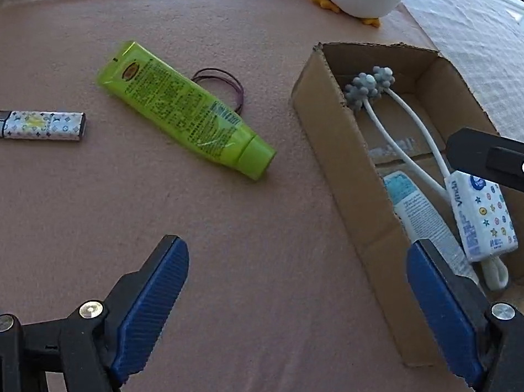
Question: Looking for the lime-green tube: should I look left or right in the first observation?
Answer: left

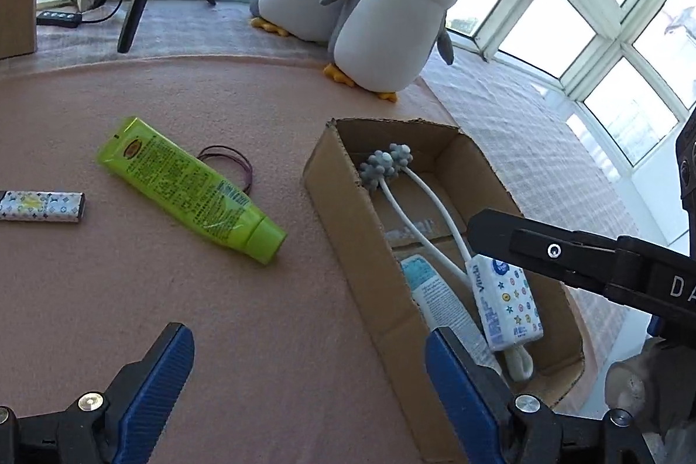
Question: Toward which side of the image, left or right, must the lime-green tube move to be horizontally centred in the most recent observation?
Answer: right

